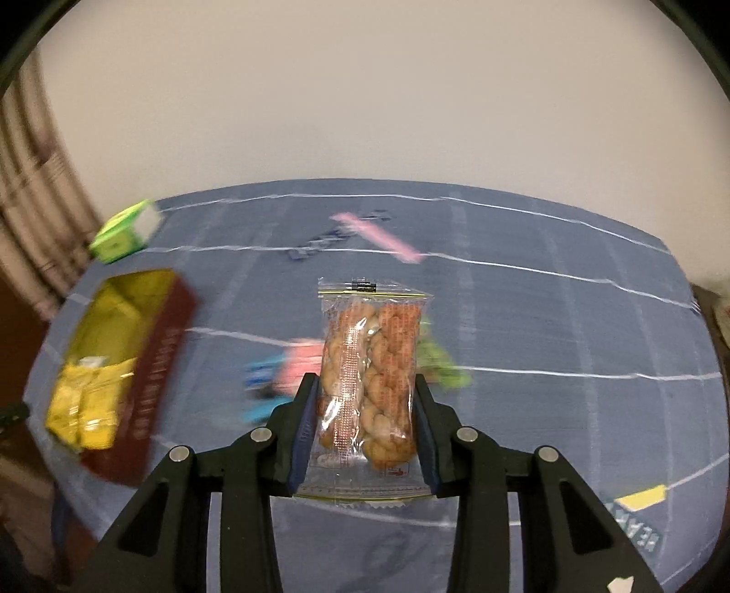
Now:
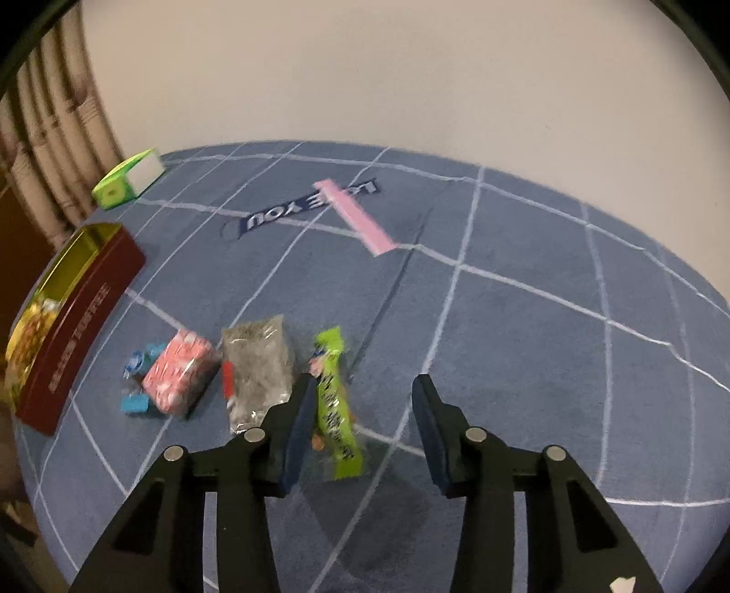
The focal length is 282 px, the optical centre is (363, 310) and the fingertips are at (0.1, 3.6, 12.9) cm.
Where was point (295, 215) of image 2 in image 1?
[336, 244]
